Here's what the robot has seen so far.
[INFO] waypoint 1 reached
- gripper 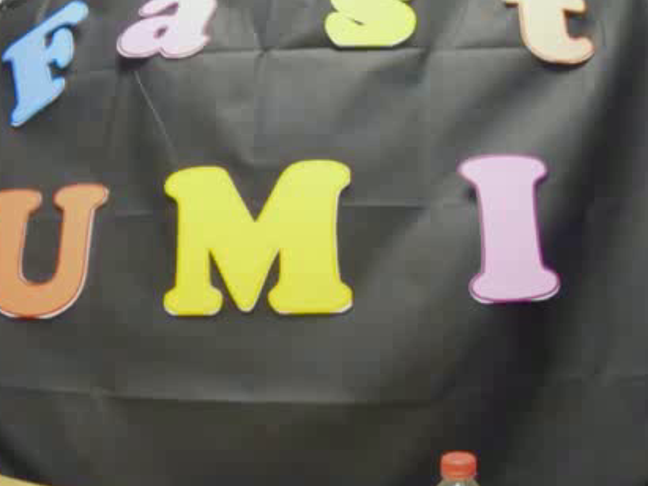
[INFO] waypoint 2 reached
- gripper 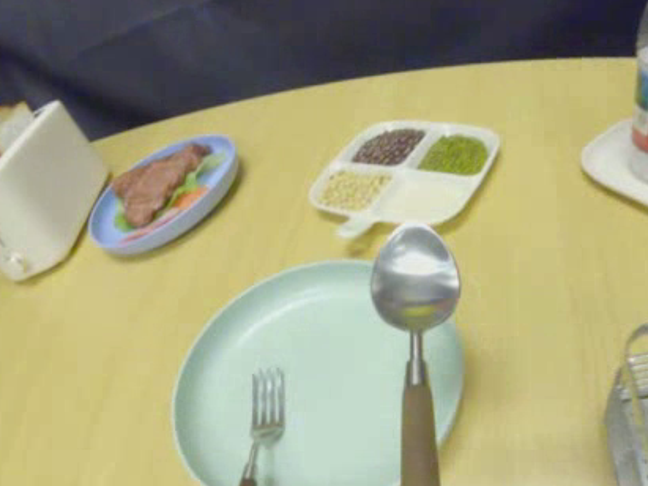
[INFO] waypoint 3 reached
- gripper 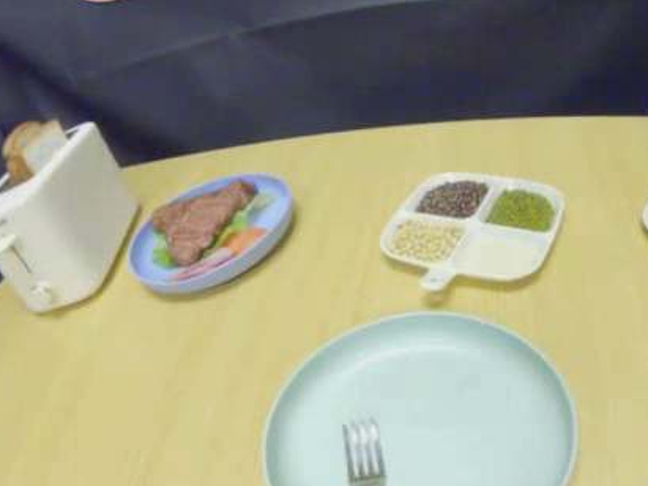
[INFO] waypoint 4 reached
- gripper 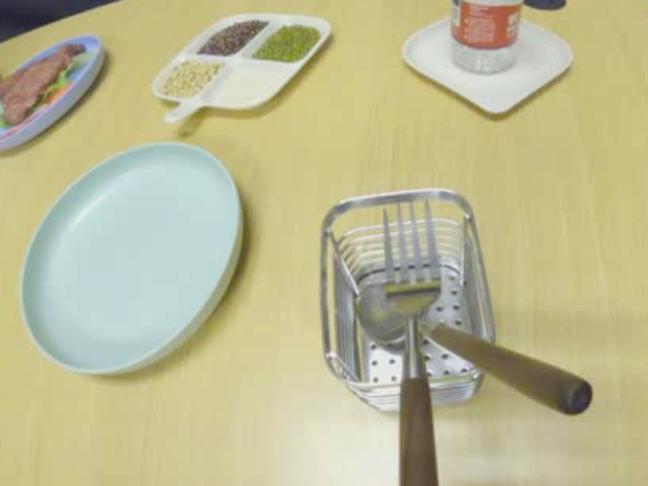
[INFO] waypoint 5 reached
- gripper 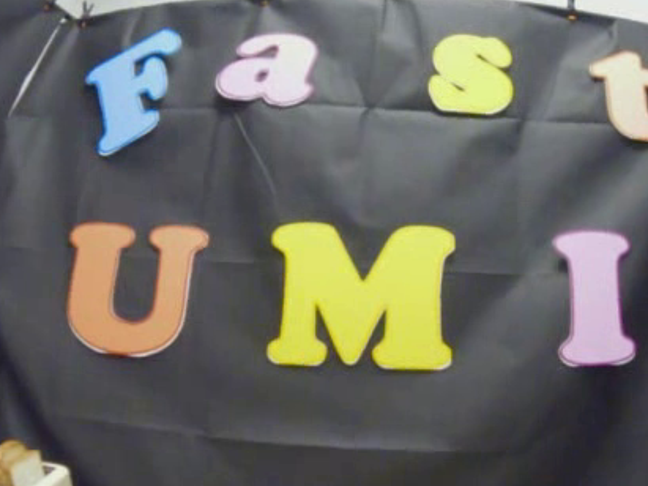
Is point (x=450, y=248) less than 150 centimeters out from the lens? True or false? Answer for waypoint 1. true
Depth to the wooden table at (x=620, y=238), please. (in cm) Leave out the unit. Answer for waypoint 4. 31
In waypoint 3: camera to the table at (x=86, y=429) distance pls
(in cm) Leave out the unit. 39
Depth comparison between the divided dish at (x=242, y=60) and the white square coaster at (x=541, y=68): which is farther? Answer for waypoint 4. divided dish
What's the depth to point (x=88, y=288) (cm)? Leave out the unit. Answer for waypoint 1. 90
